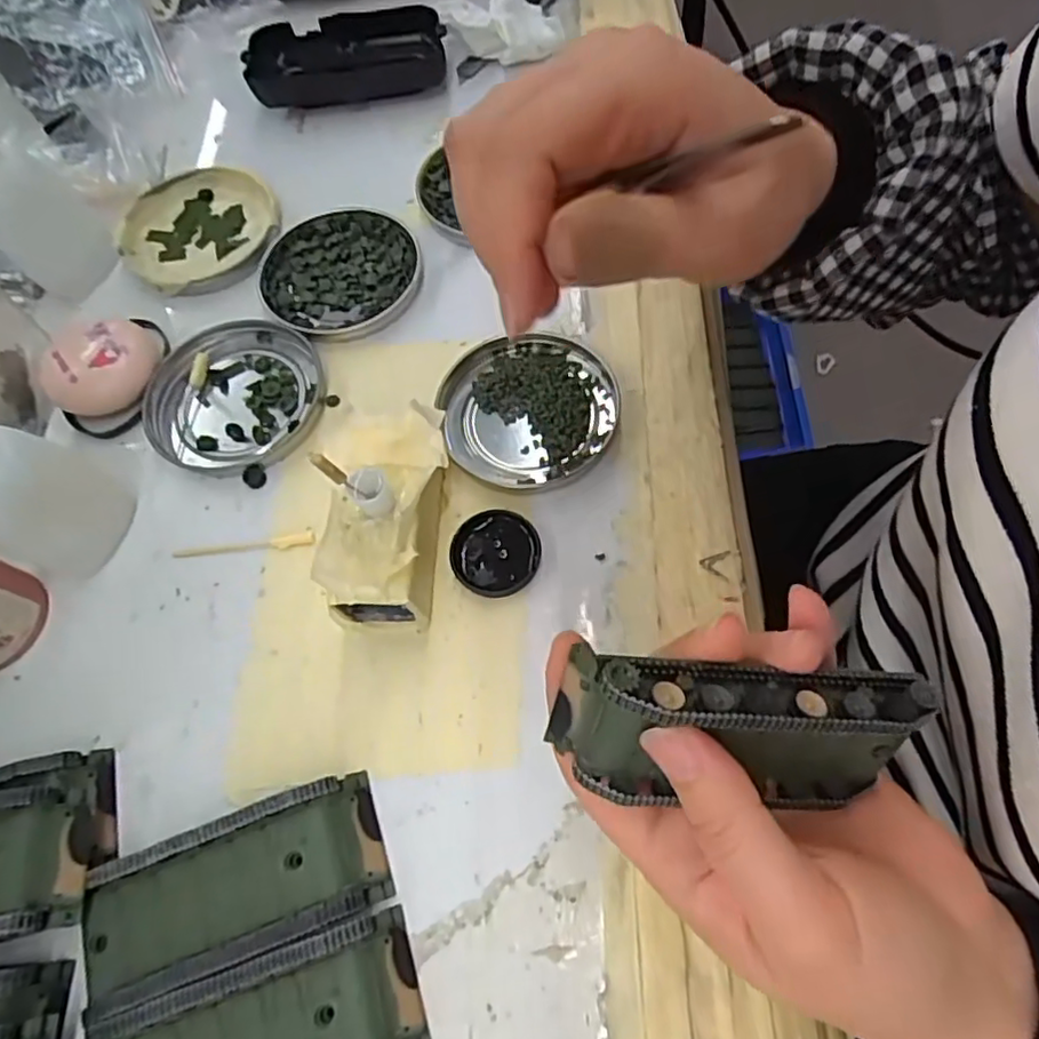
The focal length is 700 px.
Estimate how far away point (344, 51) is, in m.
0.394
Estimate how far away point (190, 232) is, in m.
0.360
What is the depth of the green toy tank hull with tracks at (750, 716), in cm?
18.5
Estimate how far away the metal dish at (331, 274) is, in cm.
34.8
